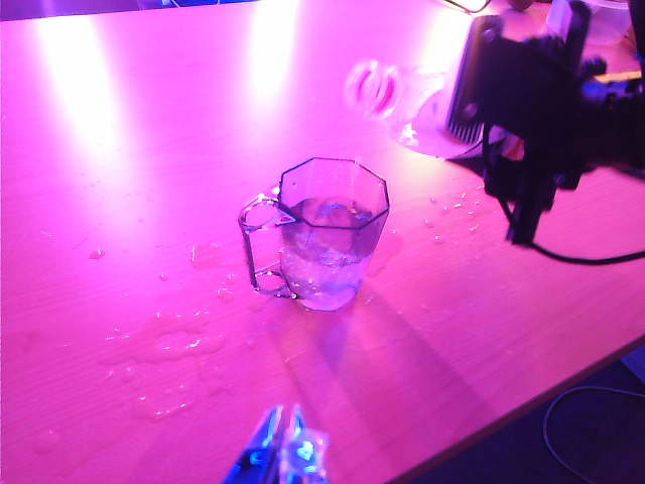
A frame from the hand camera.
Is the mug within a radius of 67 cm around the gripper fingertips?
yep
